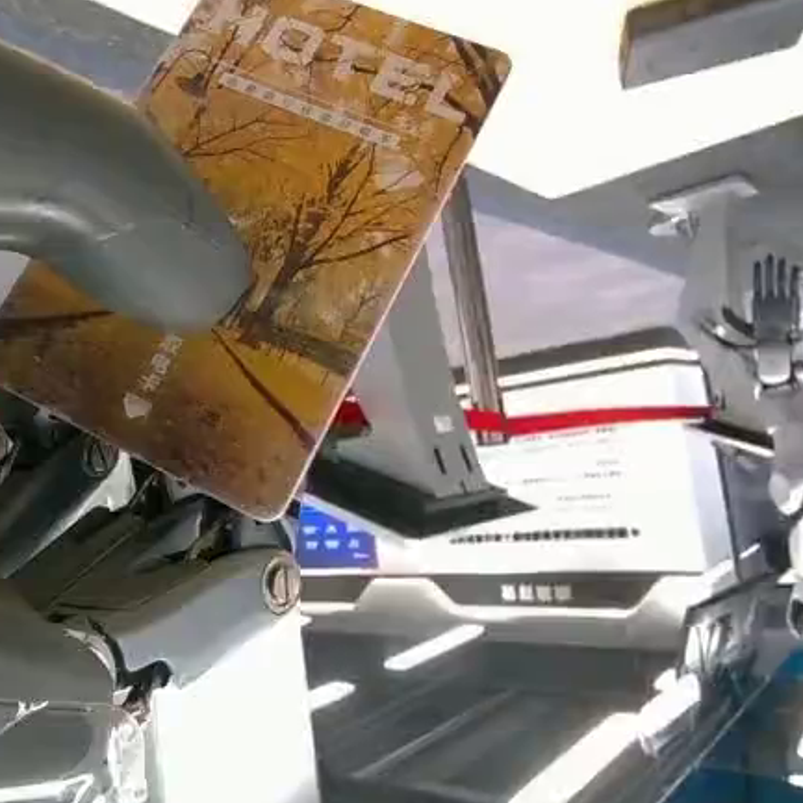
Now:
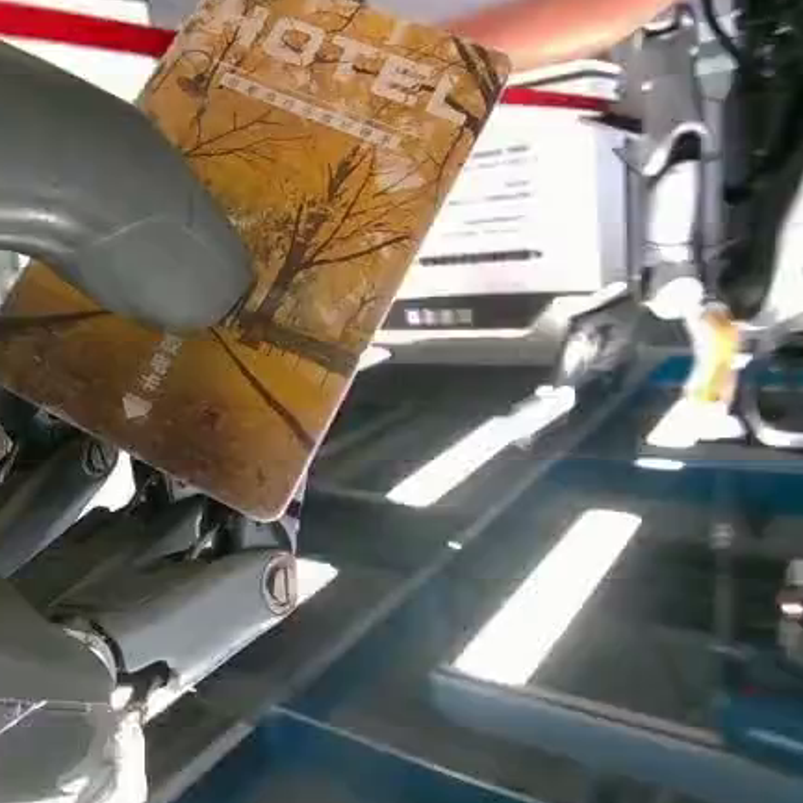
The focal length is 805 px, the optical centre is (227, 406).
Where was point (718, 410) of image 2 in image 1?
out of view
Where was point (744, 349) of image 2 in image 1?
out of view
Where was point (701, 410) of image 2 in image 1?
out of view
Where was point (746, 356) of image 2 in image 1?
out of view
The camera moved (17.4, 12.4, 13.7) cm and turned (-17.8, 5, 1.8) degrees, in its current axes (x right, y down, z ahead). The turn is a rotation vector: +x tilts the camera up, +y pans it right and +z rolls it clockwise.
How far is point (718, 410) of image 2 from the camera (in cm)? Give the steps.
Match in image 1: out of view, so can't triangulate
Depth by eye ≈ 176.2 cm
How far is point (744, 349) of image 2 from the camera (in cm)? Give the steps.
Match in image 1: out of view, so can't triangulate
Depth by eye ≈ 176.0 cm
